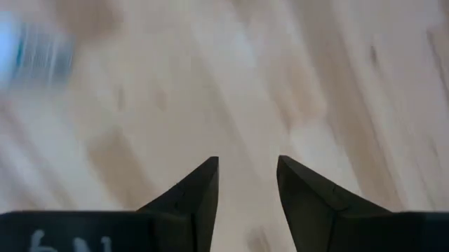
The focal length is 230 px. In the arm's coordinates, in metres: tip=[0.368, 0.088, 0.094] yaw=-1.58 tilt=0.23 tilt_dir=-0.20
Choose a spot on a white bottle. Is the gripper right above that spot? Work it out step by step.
White bottle: pixel (36, 50)
Going straight down, the gripper lands at: (236, 133)
Offset right in the image ≈ -0.167 m
Offset up in the image ≈ 0.071 m
Image right, in the arm's axes = (cos(yaw), sin(yaw)) = (cos(-1.58), sin(-1.58)) = (-0.009, -1.000)
Image up, in the arm's axes = (-sin(yaw), cos(yaw)) = (1.000, -0.009)
Move = offset right × image right + offset up × image up = -0.167 × (-0.009, -1.000) + 0.071 × (1.000, -0.009) = (0.073, 0.166) m
New position = tip + move = (0.368, 0.088) + (0.073, 0.166) = (0.441, 0.254) m
Length of the move = √(0.073² + 0.166²) = 0.181 m
Lined up (within 0.02 m)? 0.181 ≥ 0.02, so no
